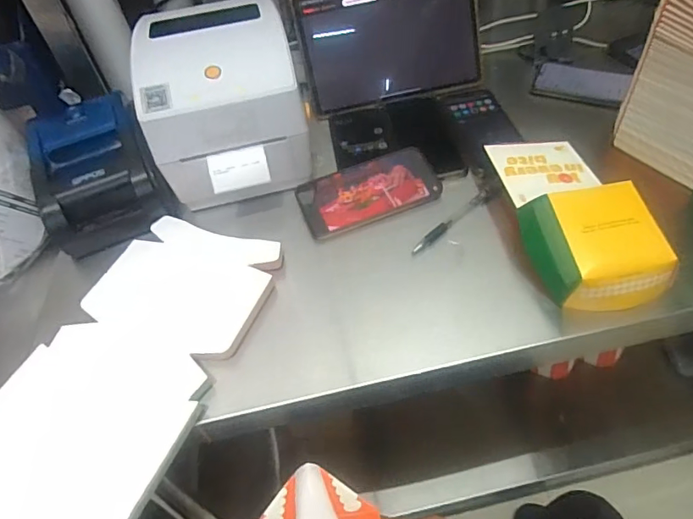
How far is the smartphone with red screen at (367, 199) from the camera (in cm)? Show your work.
Endpoints: (303, 216), (431, 169)
Physical size ≈ 16.1 cm
Apparent size = √((431 - 303)² + (216 - 169)²) = 136 px
Focal length ≈ 500 px
Depth = focal length · physical size / apparent size = 500 · 16.1 / 136 = 59.2 cm
